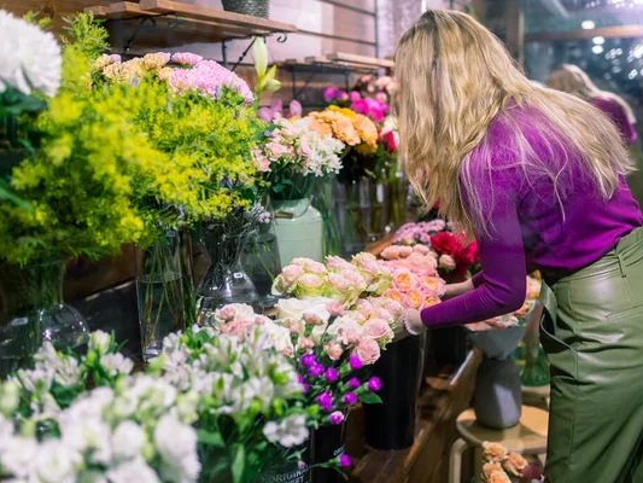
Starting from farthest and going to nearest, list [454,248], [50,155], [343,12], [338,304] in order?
[343,12] → [454,248] → [338,304] → [50,155]

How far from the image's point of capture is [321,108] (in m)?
2.39

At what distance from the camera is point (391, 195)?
96.8 inches

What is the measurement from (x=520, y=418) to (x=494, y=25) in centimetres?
148

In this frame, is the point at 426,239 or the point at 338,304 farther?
the point at 426,239

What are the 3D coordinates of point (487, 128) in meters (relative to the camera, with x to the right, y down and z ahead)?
(0.32, -0.22, 1.38)

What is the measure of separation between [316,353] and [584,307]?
2.24 feet

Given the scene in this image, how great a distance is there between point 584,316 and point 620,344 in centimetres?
9

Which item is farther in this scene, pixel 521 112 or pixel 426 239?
pixel 426 239

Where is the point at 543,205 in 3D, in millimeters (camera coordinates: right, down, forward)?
(431, -69, 1382)

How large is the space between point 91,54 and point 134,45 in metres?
0.32

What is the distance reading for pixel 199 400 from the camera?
0.78m

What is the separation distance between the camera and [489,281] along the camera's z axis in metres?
1.39

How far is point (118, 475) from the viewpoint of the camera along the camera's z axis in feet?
2.16

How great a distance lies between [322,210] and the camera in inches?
76.9

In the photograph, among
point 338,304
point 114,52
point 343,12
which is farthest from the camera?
point 343,12

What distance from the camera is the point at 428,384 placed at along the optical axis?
7.18 feet

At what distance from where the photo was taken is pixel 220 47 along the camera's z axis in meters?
1.73

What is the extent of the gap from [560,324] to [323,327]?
0.66m

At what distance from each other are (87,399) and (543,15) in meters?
2.89

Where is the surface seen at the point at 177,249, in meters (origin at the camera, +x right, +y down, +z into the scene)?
(-0.27, 0.01, 1.32)

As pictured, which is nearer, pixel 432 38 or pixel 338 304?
pixel 338 304

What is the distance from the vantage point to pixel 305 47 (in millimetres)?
2266
